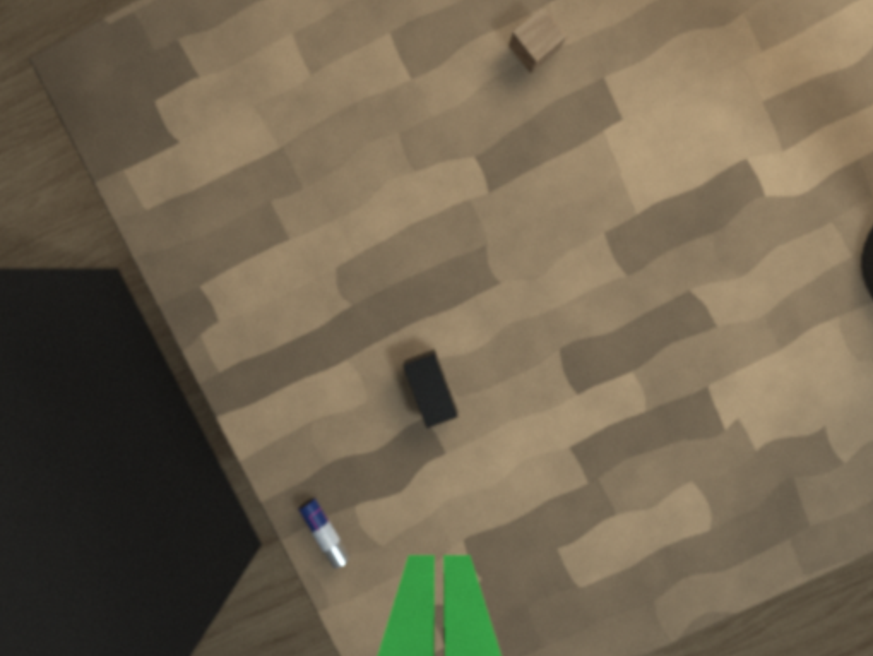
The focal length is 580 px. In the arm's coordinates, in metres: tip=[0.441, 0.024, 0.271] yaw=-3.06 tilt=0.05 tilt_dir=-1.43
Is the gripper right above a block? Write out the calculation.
Block: at (430, 389)
Where the gripper would land: (440, 374)
Gap right in the image ≈ -0.007 m
Gap up in the image ≈ -0.010 m
Image right, in the arm's axes = (cos(yaw), sin(yaw)) = (cos(-3.06), sin(-3.06)) = (-0.997, -0.082)
Image up, in the arm's axes = (-sin(yaw), cos(yaw)) = (0.082, -0.997)
Move = gap right · image right + gap up · image up = -0.007 · (-0.997, -0.082) + (-0.010) · (0.082, -0.997) = (0.006, 0.011) m
New position = tip + move = (0.441, 0.024) + (0.006, 0.011) = (0.447, 0.035) m
Distance to move = √(0.006² + 0.011²) = 0.013 m
Lined up (within 0.02 m)? 0.013 < 0.02, so yes
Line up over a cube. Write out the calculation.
Cube: at (536, 40)
Where the gripper would land: (440, 374)
Gap right in the image ≈ 0.063 m
Gap up in the image ≈ 0.219 m
Image right, in the arm's axes = (cos(yaw), sin(yaw)) = (cos(-3.06), sin(-3.06)) = (-0.997, -0.082)
Image up, in the arm's axes = (-sin(yaw), cos(yaw)) = (0.082, -0.997)
Move = gap right · image right + gap up · image up = 0.063 · (-0.997, -0.082) + 0.219 · (0.082, -0.997) = (-0.045, -0.224) m
New position = tip + move = (0.441, 0.024) + (-0.045, -0.224) = (0.396, -0.200) m
Distance to move = √((-0.045)² + (-0.224)²) = 0.228 m
Lined up before the move (within 0.02 m)? 0.228 ≥ 0.02, so no
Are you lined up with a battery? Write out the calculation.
Battery: at (324, 533)
Where the gripper would land: (440, 374)
Gap right in the image ≈ -0.083 m
Gap up in the image ≈ -0.115 m
Image right, in the arm's axes = (cos(yaw), sin(yaw)) = (cos(-3.06), sin(-3.06)) = (-0.997, -0.082)
Image up, in the arm's axes = (-sin(yaw), cos(yaw)) = (0.082, -0.997)
Move = gap right · image right + gap up · image up = -0.083 · (-0.997, -0.082) + (-0.115) · (0.082, -0.997) = (0.073, 0.121) m
New position = tip + move = (0.441, 0.024) + (0.073, 0.121) = (0.514, 0.145) m
Distance to move = √(0.073² + 0.121²) = 0.141 m
Lined up (within 0.02 m)? 0.141 ≥ 0.02, so no
